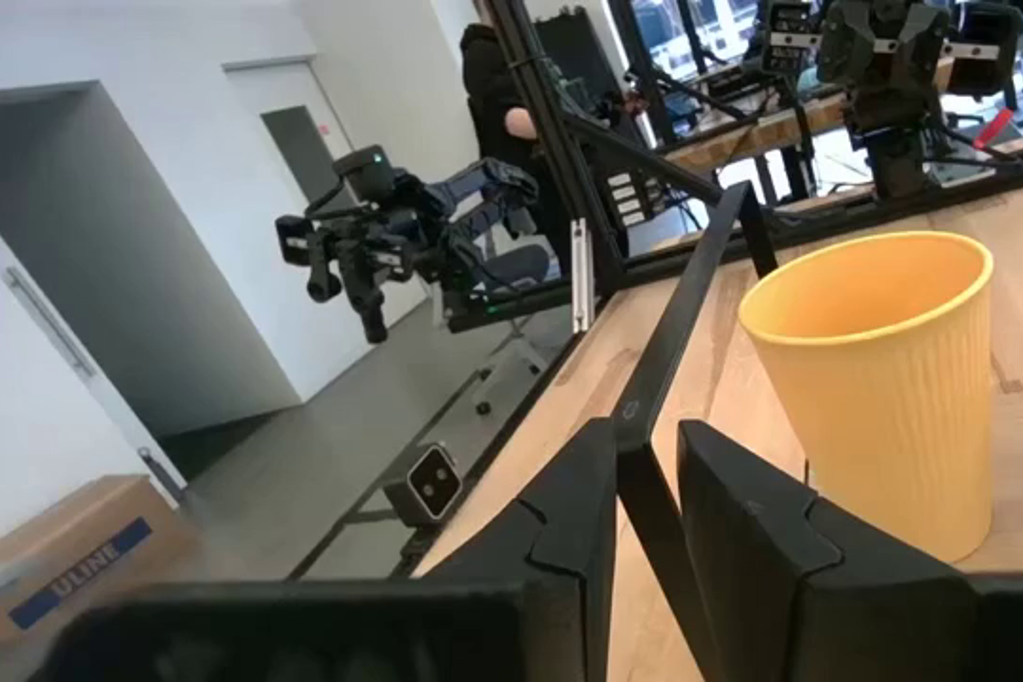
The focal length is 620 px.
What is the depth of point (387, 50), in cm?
416.7
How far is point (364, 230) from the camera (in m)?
0.841
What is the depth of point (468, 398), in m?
2.919
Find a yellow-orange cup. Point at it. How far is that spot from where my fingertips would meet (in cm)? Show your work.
Where the fingertips would meet: at (660, 444), depth ≈ 10.9 cm
Yellow-orange cup: at (879, 381), depth ≈ 18.2 cm
Ahead = object depth - fingertip depth = 18.2 - 10.9 = 7.3 cm
Right of the fingertips ≈ 7.2 cm
Down from the fingertips ≈ -0.6 cm
Total distance = sqrt(ahead^2 + right^2 + down^2) = sqrt(7.3^2 + 7.2^2 + (-0.6)^2) = 10.3 cm
